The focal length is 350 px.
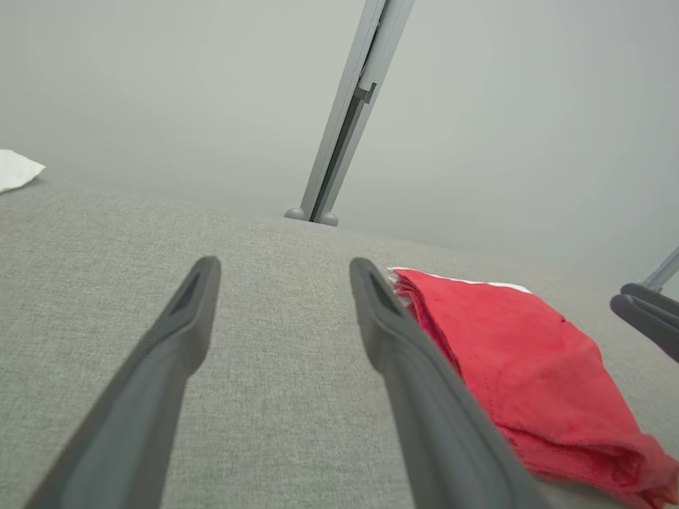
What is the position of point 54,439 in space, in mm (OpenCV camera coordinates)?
(-128, 85, 140)

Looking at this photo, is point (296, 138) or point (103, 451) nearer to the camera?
point (103, 451)

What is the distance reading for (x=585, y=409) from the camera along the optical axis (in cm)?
22.9

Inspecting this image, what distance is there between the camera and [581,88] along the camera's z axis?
28.06 inches

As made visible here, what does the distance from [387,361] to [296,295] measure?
0.662 feet

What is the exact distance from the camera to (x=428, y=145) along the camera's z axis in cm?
70.7

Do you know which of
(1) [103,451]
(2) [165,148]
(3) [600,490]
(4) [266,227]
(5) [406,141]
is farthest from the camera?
(5) [406,141]

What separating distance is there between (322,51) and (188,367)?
602 millimetres

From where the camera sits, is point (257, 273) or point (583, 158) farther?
point (583, 158)

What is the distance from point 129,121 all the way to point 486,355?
61.4 cm

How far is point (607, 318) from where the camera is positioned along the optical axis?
441 millimetres

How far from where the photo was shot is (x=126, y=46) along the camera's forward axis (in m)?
0.475

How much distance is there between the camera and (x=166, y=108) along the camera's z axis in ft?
1.773

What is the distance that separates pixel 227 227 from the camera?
0.333 meters

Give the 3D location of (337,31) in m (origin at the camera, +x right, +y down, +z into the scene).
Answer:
(-0.002, -0.361, 0.545)

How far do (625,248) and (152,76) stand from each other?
1239 millimetres

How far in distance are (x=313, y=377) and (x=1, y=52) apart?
0.658 metres

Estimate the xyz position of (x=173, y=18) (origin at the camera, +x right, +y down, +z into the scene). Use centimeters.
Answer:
(-24.7, -35.7, 47.3)

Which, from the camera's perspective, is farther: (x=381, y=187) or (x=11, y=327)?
(x=381, y=187)

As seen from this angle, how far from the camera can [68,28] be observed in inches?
17.39

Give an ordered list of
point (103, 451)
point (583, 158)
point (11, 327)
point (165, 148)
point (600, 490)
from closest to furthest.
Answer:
point (103, 451) < point (11, 327) < point (600, 490) < point (165, 148) < point (583, 158)

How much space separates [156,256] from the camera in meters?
0.260

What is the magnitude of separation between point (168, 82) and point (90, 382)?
519 mm
